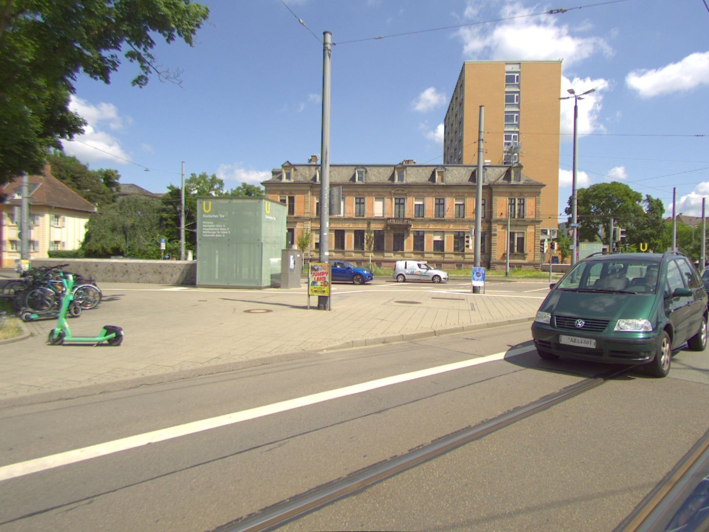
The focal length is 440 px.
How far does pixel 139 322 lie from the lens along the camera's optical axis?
390 inches

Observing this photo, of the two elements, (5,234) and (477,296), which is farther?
(5,234)

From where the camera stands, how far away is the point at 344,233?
57.7m

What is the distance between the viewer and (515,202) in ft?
182

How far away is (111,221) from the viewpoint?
179 feet

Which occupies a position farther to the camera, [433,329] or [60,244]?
[60,244]

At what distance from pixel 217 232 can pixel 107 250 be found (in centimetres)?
4107

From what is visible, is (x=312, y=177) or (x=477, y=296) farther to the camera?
(x=312, y=177)

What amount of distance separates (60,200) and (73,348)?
63074 mm

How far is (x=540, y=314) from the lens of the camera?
684 cm

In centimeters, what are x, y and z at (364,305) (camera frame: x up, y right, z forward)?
(-114, 29, 1318)

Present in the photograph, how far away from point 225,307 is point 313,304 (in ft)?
8.36

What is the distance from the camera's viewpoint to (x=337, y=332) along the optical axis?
8.77 meters

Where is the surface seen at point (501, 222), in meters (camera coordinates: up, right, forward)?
(5.23, 18.46, 54.79)

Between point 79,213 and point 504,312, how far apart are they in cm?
6499

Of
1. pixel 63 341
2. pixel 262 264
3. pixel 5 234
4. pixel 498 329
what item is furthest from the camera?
pixel 5 234

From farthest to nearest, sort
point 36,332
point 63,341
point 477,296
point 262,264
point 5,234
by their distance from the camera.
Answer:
1. point 5,234
2. point 262,264
3. point 477,296
4. point 36,332
5. point 63,341

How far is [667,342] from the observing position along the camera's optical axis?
5959 mm

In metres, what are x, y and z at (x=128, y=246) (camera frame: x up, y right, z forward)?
(2.36, -27.64, 54.52)

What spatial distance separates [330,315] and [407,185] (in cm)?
4749

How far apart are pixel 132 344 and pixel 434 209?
169ft

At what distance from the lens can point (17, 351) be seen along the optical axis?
6865mm

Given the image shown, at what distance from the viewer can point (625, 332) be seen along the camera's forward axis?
19.0 ft
